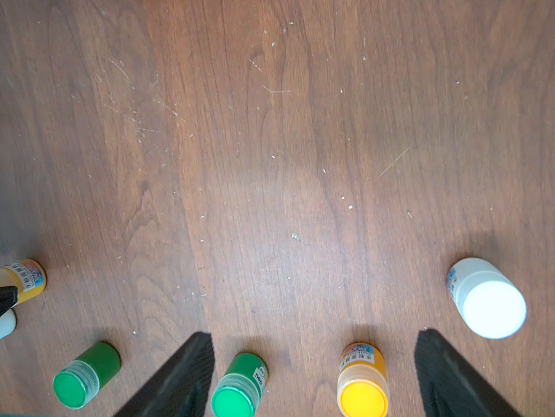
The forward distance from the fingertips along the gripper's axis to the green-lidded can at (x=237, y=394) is 5 cm.
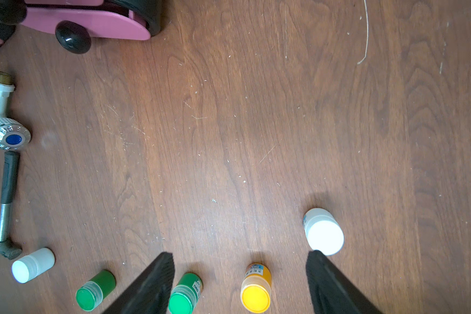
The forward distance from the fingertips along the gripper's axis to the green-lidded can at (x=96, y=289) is 8 cm.
